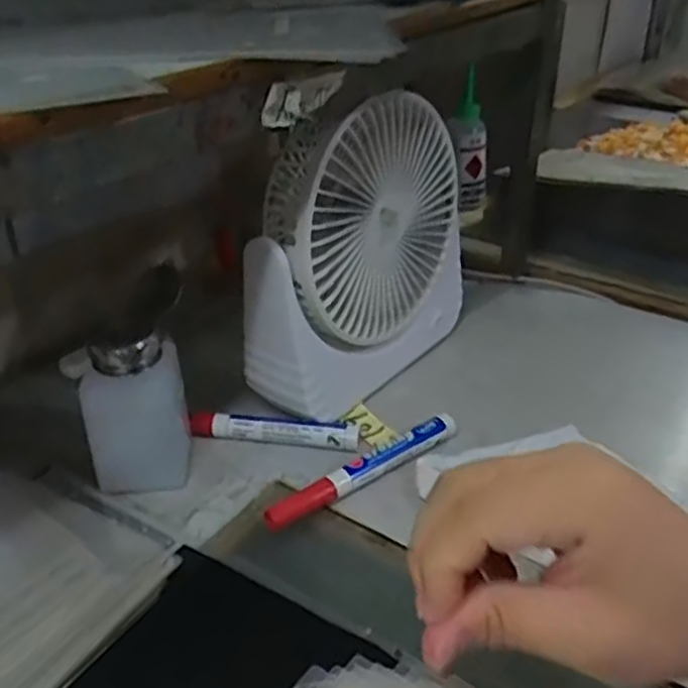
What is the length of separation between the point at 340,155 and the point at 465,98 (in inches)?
16.74

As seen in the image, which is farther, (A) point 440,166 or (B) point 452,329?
(B) point 452,329

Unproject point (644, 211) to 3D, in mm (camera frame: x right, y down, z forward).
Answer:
(279, -123, 683)

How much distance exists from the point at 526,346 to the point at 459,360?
0.184 feet

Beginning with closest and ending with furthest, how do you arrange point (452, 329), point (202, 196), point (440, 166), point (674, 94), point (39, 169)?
point (39, 169)
point (440, 166)
point (452, 329)
point (202, 196)
point (674, 94)

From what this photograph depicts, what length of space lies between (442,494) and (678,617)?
84mm

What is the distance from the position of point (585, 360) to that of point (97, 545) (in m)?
0.375

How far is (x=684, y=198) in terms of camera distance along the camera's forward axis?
2.131 ft

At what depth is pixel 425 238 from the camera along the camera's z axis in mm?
532

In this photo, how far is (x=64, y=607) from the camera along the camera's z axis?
0.356 meters

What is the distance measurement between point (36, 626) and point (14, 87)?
0.241 meters

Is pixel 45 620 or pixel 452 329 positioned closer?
pixel 45 620

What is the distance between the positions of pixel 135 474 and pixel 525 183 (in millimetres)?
486

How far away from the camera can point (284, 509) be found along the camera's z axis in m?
0.422

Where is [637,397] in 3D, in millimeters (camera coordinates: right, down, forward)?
(212, 39, 532)

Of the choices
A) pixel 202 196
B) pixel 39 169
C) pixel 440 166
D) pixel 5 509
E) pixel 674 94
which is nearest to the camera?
pixel 39 169

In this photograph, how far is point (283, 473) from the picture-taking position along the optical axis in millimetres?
465

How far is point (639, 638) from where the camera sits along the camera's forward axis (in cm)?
23.7

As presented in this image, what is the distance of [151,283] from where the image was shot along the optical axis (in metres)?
0.430

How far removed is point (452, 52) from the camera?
1.596 ft

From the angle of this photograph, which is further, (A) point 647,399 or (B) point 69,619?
(A) point 647,399

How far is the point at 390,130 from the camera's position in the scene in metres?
0.464

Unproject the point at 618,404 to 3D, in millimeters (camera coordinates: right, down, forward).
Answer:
(197, 43, 527)
